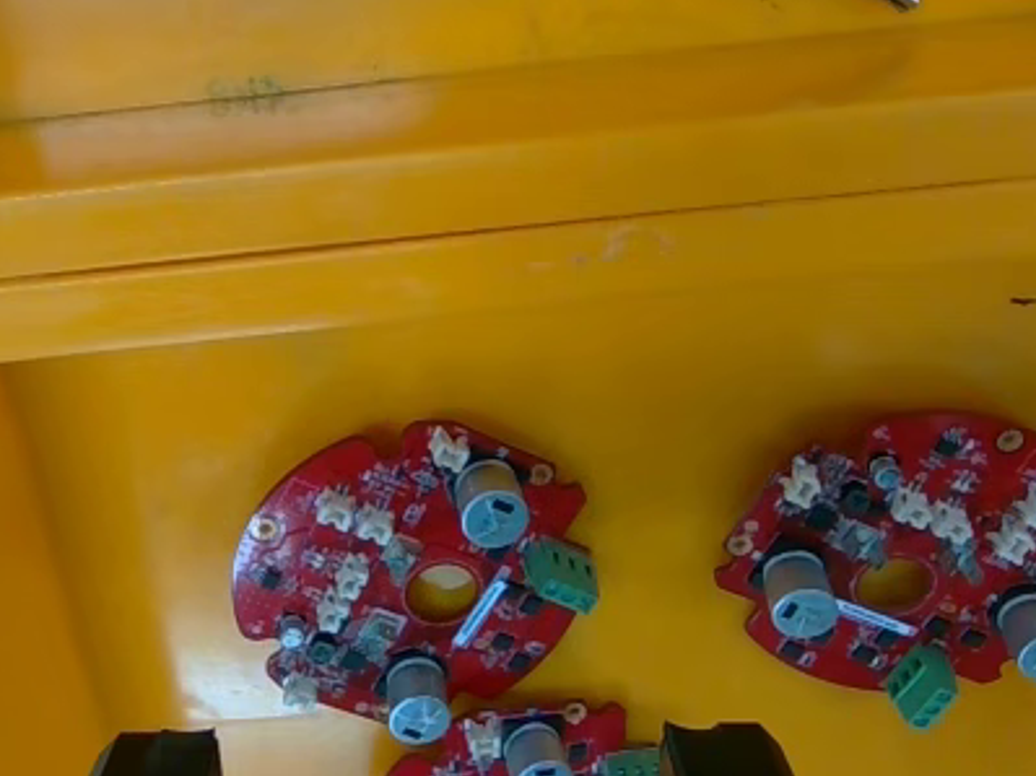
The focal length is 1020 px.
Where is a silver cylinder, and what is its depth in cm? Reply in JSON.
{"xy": [538, 766], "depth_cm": 26.6}
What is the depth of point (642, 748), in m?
0.285
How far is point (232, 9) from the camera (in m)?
0.229
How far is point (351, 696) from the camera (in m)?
0.274
